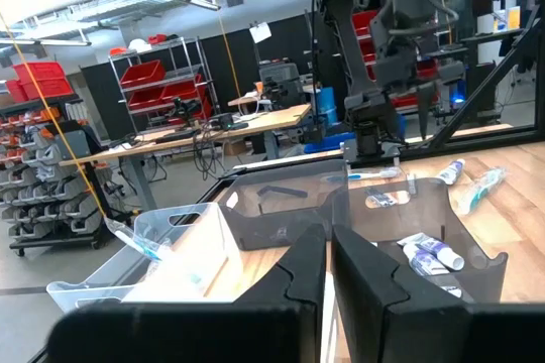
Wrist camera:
L/R of the white cap at column 449, row 257 w.r.t. gripper:
Right
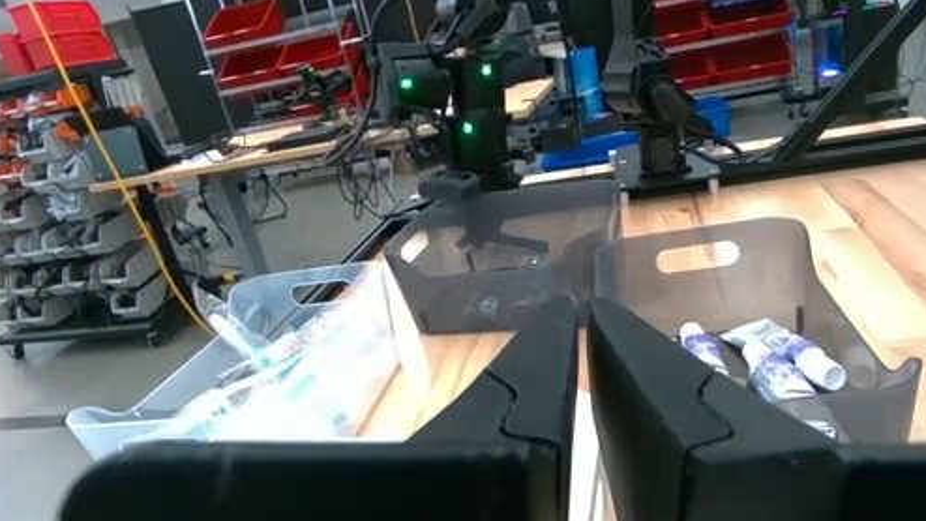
L/R of the dark grey bin at column 722, row 295 w.r.t. gripper:
Right
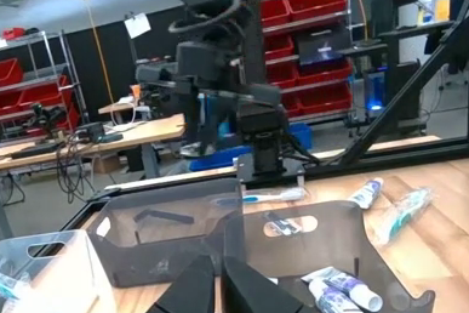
L/R of the white cap at column 367, row 300 w.r.t. gripper:
Right
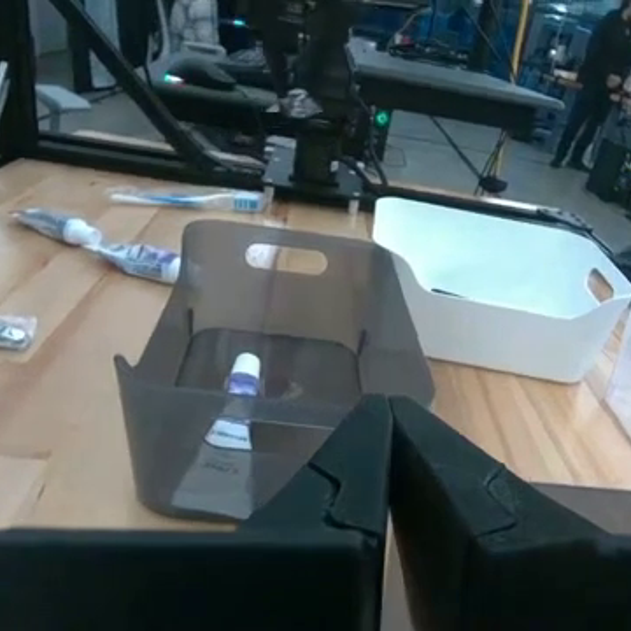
L/R of the dark grey bin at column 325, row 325 w.r.t. gripper:
Left
